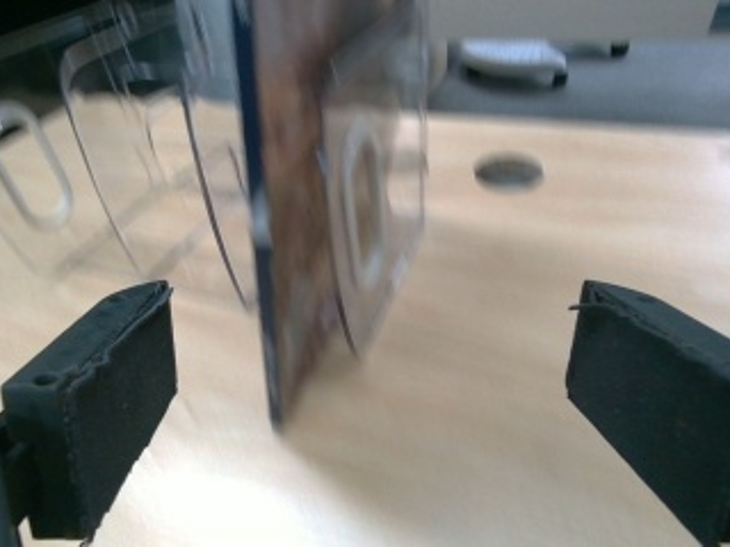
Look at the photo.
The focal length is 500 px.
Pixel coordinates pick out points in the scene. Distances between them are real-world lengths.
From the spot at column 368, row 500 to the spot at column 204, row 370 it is 0.116m.
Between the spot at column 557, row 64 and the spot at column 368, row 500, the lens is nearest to the spot at column 368, row 500.
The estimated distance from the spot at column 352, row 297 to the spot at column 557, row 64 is 1.902m.
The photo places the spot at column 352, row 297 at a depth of 0.251m.
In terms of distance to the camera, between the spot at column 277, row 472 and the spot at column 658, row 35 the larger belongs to the spot at column 658, row 35.
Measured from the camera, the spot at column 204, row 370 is 0.268m away.
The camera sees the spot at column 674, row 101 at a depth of 1.724m.
